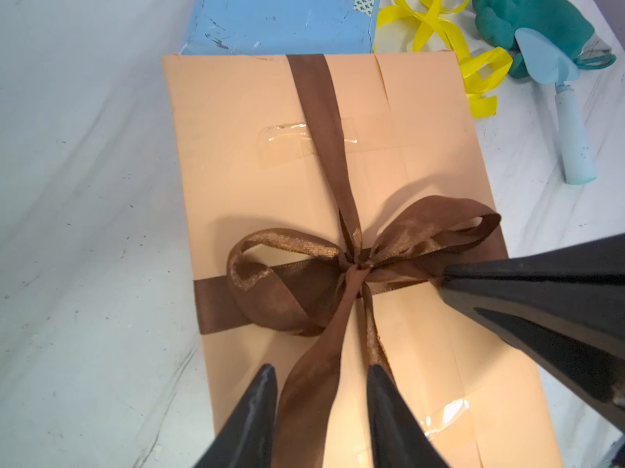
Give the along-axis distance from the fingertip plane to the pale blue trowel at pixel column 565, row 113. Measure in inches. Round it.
11
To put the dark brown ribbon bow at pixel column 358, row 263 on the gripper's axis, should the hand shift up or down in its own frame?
up
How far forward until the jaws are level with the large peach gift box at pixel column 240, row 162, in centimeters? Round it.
6
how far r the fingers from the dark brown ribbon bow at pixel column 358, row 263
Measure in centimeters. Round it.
5
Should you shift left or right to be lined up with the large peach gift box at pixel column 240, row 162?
left
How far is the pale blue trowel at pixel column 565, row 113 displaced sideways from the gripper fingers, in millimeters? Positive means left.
-281
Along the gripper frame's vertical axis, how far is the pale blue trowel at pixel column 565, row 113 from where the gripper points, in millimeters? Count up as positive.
65
